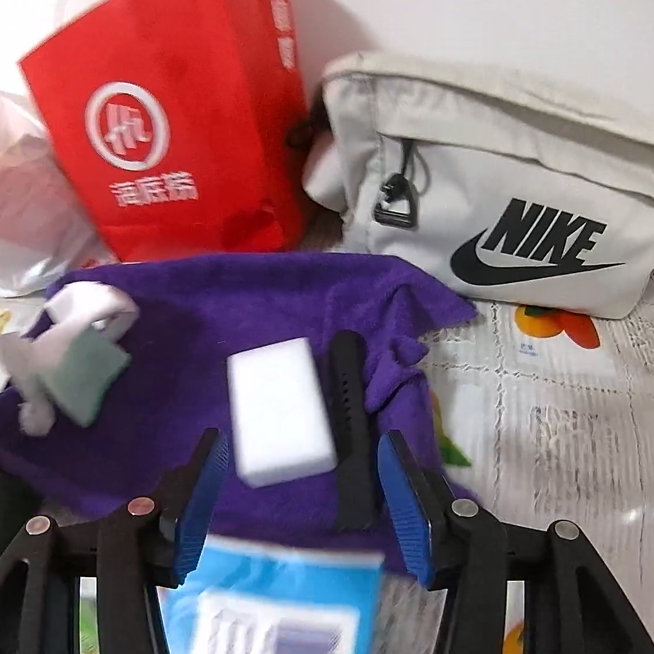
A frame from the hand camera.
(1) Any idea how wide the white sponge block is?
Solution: Approximately 5.2 cm.
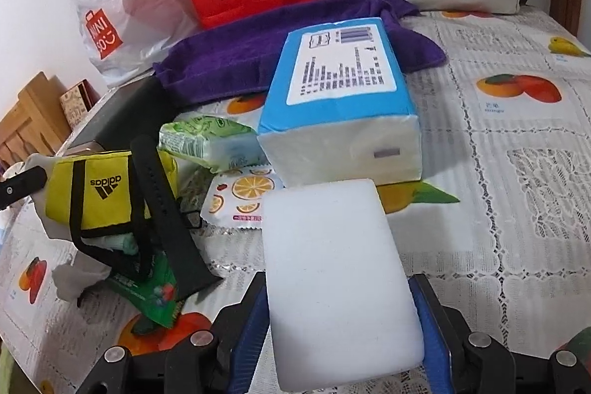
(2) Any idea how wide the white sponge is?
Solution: Approximately 5.0 cm.
